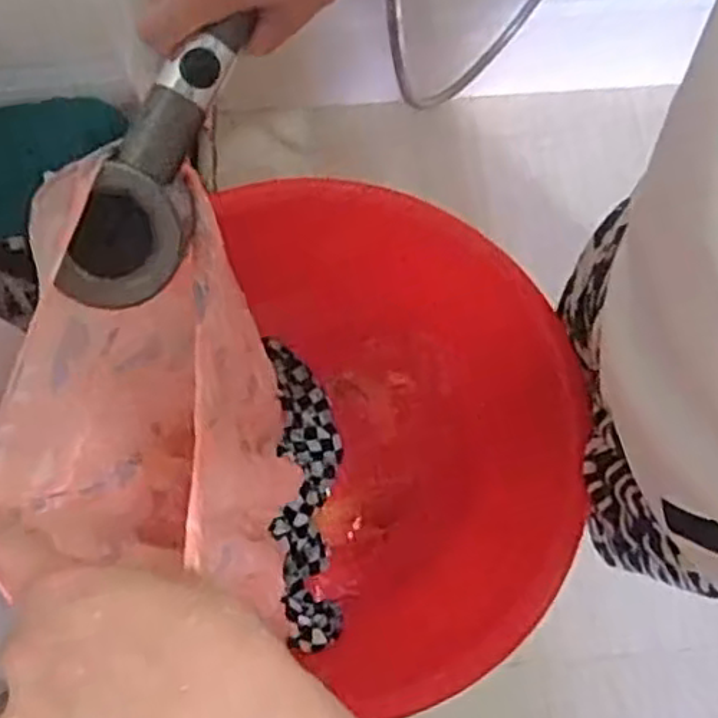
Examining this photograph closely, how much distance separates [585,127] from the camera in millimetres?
1682

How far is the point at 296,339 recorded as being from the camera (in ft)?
3.275

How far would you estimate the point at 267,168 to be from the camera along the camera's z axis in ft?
5.135

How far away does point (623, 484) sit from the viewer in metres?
0.696

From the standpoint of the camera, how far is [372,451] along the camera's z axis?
992 mm

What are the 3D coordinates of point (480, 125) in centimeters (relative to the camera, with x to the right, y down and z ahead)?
(23.8, -45.9, 164.7)

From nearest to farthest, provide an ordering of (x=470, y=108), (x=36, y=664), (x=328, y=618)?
(x=36, y=664)
(x=328, y=618)
(x=470, y=108)

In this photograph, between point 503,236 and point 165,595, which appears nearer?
point 165,595

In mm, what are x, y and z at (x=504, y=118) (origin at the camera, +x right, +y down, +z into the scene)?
(287, -473, 1649)

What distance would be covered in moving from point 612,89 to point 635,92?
1.96 inches

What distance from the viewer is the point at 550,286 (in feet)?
5.676

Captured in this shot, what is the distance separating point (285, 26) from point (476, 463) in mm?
679

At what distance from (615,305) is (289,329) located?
19.04 inches

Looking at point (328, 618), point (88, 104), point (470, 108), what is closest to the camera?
point (328, 618)

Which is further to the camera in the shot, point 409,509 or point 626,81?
point 626,81

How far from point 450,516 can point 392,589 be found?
109 mm

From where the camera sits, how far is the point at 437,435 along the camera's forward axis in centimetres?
101.0

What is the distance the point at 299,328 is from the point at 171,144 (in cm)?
59.2

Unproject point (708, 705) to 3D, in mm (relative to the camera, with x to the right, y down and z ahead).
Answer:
(623, 617, 1534)

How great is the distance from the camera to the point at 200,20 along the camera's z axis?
0.399 meters

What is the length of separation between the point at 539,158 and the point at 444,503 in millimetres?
947

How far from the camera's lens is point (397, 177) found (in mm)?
1643

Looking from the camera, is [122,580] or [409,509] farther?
[409,509]
